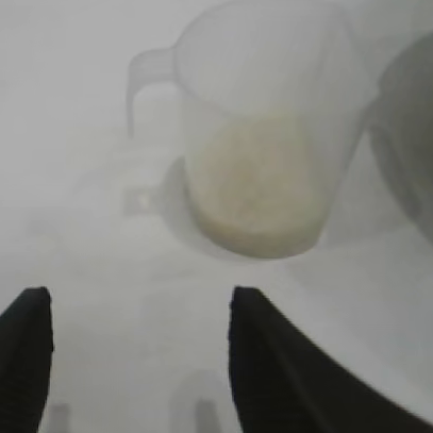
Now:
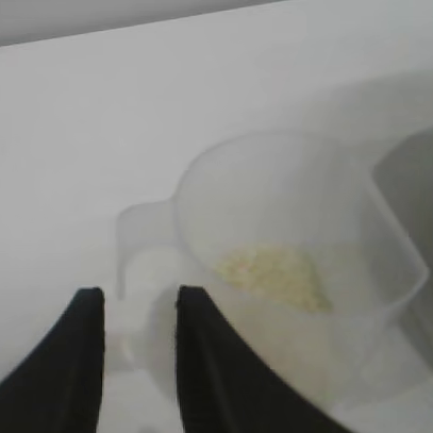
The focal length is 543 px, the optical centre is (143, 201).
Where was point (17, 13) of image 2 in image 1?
out of view
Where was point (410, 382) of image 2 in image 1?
[387, 226]
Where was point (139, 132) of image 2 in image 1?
[170, 32]
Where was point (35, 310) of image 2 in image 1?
[69, 170]
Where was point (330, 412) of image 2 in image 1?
[311, 246]
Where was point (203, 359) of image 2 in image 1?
on the gripper
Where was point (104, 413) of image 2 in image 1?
[121, 243]
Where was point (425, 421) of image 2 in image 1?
[394, 255]
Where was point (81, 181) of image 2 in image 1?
[114, 73]
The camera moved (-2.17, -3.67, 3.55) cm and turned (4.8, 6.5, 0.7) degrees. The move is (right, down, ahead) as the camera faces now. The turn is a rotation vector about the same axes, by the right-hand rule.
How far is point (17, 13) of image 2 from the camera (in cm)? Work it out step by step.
Same point in image 1: out of view, so can't triangulate
Depth ≈ 39.1 cm
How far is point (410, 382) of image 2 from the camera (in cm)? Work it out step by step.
Same point in image 1: (387, 226)
Lens distortion: small
Corrected for the turn = (387, 226) rotated by (-4.8, -6.5, -0.7) degrees = (318, 267)
Disparity in y = 267 − 382 = -115 px
Pixels from centre = 267 − 201 = 66 px
Depth = (focal length × move down − pixels from centre × move ahead) ÷ disparity = (543 × (-3.67) − 66 × 3.55) ÷ (-115) = (-1992.81 − 234.3) ÷ (-115) = -2227.11 ÷ (-115) = 19.4 cm
